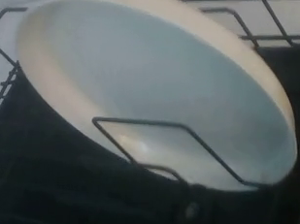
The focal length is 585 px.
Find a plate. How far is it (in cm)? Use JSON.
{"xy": [163, 77], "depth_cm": 36.5}
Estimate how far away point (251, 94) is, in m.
0.342
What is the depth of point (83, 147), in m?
0.527
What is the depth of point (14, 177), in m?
0.562
